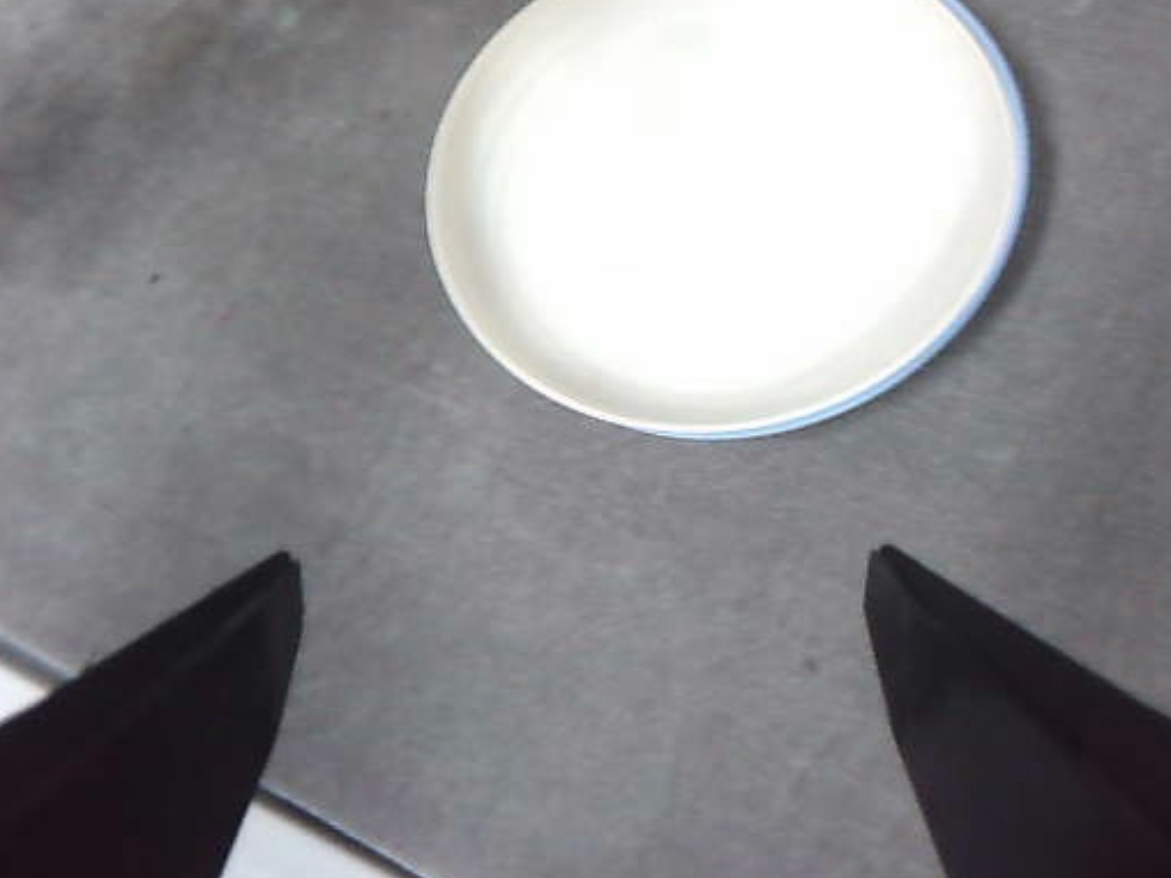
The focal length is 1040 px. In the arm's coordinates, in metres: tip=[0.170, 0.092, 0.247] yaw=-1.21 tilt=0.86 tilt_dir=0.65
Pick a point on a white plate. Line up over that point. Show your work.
White plate: at (727, 178)
Where the gripper would land: (813, 733)
Error right in the image: about -0.014 m
Error up in the image: about 0.195 m
Image right, in the arm's axes = (cos(yaw), sin(yaw)) = (cos(-1.21), sin(-1.21)) = (0.353, -0.936)
Image up, in the arm's axes = (-sin(yaw), cos(yaw)) = (0.936, 0.353)
Move = error right * image right + error up * image up = -0.014 * (0.353, -0.936) + 0.195 * (0.936, 0.353) = (0.178, 0.082) m
Goal = tip + move = (0.170, 0.092) + (0.178, 0.082) = (0.348, 0.174) m
Distance to move = sqrt(0.178^2 + 0.082^2) = 0.196 m
Lined up before the move (within 0.02 m)? 0.196 >= 0.02, so no
